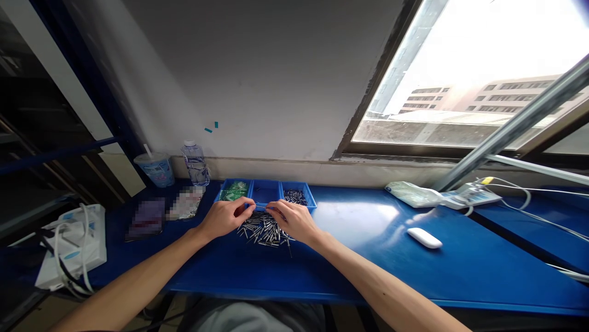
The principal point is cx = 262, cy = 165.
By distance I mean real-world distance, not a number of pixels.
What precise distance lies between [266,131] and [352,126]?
0.28 m

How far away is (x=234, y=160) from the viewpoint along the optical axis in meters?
0.54

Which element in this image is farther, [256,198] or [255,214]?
[256,198]

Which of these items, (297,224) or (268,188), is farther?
(268,188)

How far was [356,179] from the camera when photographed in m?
0.60

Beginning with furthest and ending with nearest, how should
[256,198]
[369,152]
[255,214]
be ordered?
[369,152] → [256,198] → [255,214]

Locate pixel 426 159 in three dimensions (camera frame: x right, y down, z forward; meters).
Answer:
(0.613, -0.030, 0.543)

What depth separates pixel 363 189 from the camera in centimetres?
59.4

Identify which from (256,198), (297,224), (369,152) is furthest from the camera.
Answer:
(369,152)

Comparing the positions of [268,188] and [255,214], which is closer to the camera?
[255,214]

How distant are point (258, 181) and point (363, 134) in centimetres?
43.2

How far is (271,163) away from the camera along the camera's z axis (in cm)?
54.3

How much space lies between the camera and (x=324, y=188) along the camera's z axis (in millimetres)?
591

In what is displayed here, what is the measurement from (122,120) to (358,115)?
70.9 centimetres

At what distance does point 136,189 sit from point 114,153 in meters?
0.19

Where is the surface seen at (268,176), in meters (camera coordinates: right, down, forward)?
(0.020, 0.058, 0.562)

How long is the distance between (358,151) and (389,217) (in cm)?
30.4

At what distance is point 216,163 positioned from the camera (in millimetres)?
548

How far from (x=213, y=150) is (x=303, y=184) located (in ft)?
1.18

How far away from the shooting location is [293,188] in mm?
525

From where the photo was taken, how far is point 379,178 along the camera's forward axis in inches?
23.68

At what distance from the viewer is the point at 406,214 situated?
1.510 feet

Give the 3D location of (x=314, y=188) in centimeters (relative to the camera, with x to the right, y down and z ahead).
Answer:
(20.9, 12.3, 58.9)
